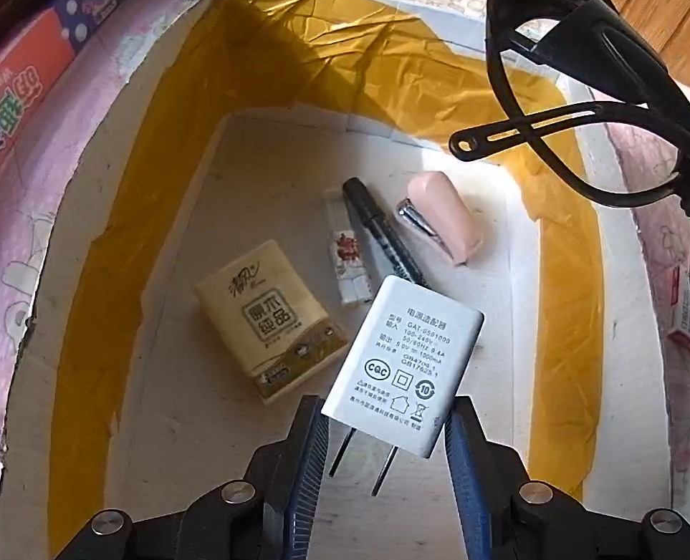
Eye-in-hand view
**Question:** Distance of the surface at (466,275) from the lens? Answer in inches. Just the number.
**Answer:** 11.0

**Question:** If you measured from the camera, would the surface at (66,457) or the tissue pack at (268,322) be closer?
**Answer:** surface at (66,457)

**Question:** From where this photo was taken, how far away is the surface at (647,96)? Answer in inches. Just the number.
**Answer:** 2.9

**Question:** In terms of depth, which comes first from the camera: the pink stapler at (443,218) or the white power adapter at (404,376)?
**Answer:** white power adapter

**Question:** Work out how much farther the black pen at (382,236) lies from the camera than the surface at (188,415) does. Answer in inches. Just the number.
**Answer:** 1.9

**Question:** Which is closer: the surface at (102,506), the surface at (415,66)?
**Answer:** surface at (102,506)

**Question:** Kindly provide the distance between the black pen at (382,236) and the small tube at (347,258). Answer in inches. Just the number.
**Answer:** 1.1

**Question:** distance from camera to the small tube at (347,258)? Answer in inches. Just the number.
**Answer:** 10.3

